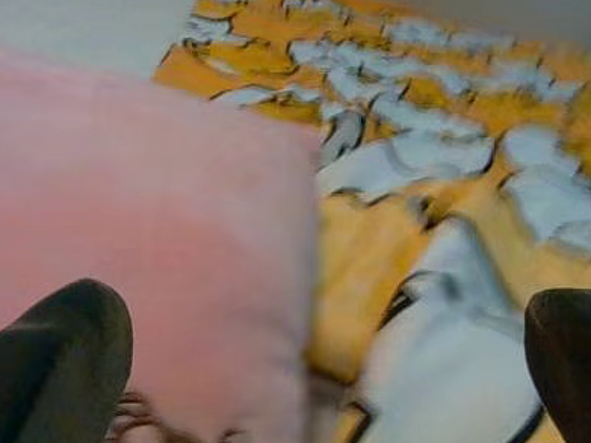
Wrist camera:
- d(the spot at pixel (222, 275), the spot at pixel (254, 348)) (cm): 3
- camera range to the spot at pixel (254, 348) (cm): 20
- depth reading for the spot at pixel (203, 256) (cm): 21
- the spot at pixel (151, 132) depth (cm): 26
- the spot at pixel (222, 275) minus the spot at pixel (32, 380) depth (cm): 14
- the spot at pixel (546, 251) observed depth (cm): 46
